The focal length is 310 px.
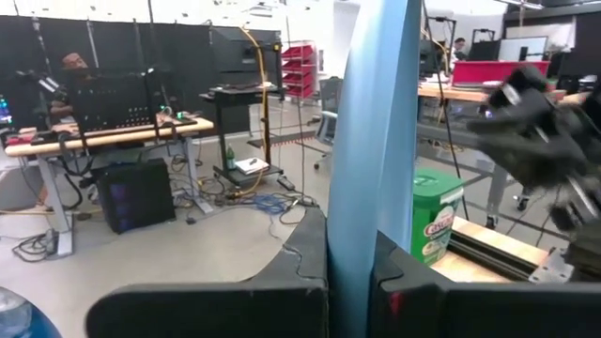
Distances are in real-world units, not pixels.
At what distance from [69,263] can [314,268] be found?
244.6 cm

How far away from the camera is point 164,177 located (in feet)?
7.64

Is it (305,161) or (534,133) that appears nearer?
(534,133)

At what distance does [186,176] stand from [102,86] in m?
1.16

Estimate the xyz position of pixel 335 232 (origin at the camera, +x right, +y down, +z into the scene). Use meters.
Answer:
(0.008, 0.015, 0.075)

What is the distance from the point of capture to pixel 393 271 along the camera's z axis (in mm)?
64

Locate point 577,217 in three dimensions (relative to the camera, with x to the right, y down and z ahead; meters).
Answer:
(0.265, 0.043, 0.290)

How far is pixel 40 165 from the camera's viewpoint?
79.74 inches

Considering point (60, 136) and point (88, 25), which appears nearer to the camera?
point (60, 136)

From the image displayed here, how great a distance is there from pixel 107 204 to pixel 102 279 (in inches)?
23.46

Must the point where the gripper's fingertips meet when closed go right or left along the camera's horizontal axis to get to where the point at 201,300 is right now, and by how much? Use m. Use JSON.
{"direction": "left", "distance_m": 0.022}

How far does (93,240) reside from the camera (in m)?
2.16

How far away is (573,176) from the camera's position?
0.29 meters

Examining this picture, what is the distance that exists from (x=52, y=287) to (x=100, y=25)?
93.62 inches

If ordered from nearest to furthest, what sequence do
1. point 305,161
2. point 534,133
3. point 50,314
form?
point 534,133 → point 50,314 → point 305,161

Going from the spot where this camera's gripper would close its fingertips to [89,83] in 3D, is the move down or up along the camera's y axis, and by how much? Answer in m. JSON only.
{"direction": "up", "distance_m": 0.576}

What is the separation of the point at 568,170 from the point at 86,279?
2.24 meters

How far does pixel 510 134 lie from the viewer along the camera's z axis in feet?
1.00

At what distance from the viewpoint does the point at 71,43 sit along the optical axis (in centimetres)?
274.1

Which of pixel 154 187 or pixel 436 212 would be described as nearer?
pixel 436 212

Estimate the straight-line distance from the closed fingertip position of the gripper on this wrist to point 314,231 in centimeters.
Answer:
2.6

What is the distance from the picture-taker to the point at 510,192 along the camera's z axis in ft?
9.02

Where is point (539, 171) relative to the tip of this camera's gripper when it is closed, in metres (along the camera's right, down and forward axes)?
(0.223, -0.020, 0.188)

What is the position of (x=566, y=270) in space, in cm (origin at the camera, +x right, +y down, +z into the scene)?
(56.0, 20.9, 64.0)

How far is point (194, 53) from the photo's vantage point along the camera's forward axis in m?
3.13

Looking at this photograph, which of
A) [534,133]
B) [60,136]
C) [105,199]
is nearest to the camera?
[534,133]

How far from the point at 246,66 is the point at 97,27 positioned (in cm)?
149.4
